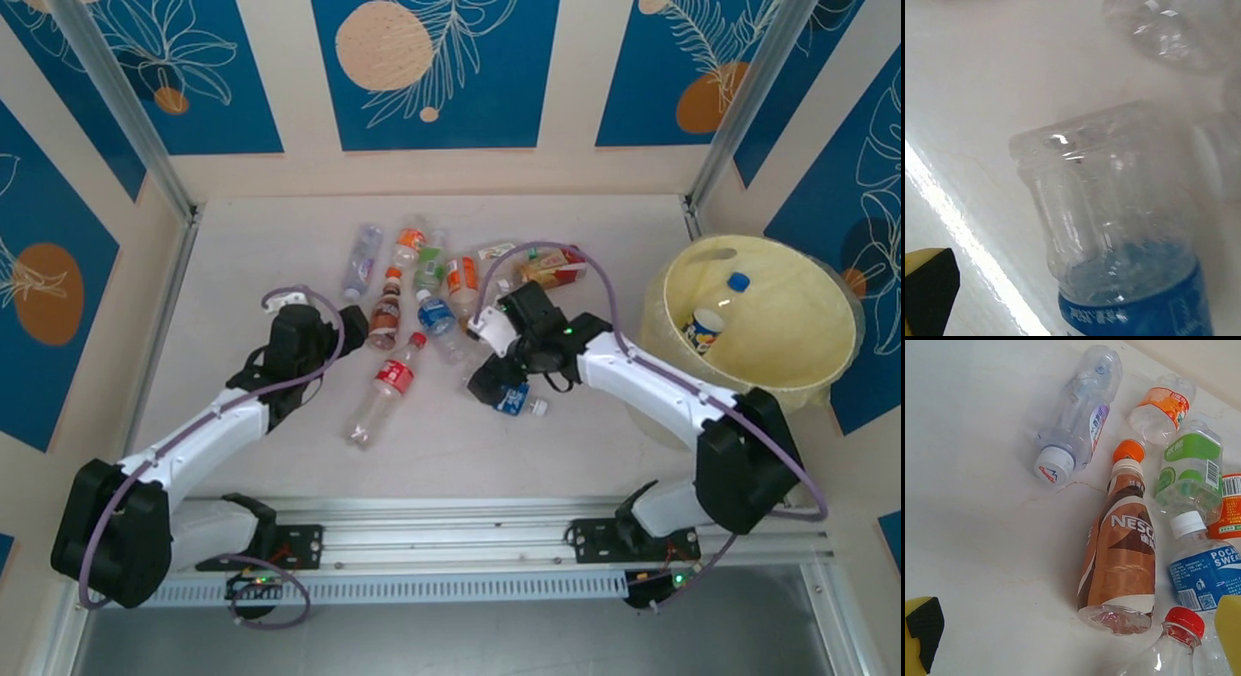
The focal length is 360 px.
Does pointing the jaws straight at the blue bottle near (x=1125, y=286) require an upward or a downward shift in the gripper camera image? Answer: Down, in the camera frame.
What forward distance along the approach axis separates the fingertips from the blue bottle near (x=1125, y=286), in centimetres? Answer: Something like 2.9 centimeters.
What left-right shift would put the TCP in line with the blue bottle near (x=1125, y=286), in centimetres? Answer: Maybe 0.1 centimeters to the right.
